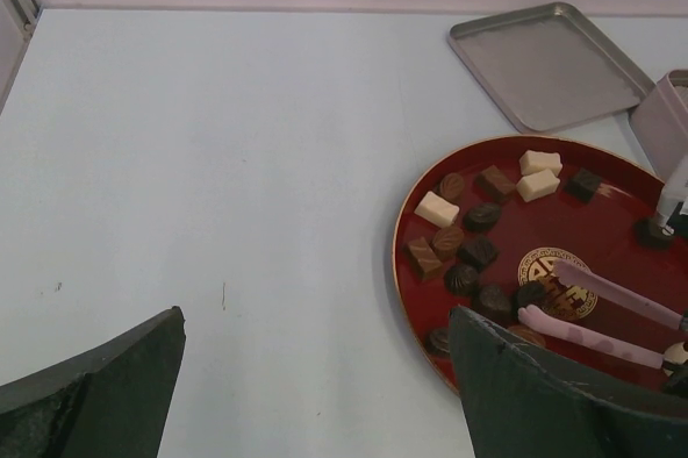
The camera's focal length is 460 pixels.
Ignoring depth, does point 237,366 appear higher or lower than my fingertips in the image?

lower

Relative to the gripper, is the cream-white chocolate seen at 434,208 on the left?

no

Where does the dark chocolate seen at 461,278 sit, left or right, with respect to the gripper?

right

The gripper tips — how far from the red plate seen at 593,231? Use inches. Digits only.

15.0

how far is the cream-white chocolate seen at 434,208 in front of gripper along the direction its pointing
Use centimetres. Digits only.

22.1

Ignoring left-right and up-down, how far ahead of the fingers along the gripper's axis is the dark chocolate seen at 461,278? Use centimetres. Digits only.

15.4

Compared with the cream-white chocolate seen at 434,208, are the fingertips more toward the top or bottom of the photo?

bottom

